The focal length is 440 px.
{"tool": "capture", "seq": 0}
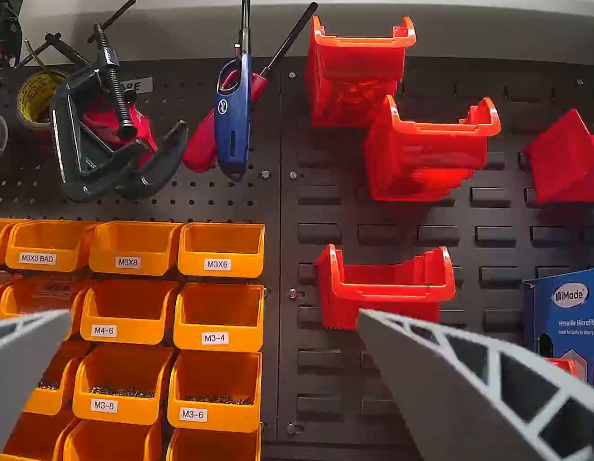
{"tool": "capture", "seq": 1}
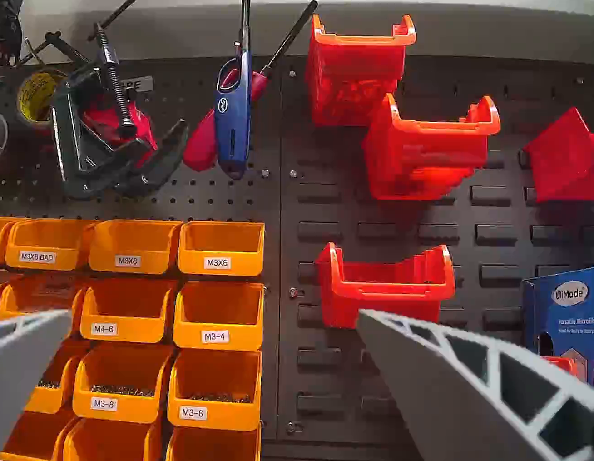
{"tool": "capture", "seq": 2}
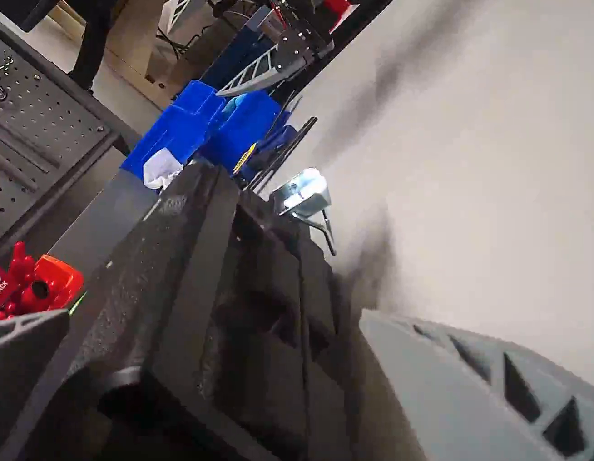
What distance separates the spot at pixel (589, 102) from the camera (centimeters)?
20 cm
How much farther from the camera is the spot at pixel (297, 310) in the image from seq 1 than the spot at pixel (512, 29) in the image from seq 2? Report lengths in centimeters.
23 cm
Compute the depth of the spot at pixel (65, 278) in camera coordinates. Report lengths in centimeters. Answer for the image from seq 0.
49 cm
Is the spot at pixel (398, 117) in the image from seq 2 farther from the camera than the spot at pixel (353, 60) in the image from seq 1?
nope
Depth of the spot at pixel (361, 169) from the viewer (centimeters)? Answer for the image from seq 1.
59 cm
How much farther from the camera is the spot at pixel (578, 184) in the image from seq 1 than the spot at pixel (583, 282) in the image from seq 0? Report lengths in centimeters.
8 cm
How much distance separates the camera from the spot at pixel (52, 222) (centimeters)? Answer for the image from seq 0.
50 cm
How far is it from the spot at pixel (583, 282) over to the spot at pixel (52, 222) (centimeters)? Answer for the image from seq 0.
58 cm
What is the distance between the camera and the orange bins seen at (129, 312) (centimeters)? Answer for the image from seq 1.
48 cm
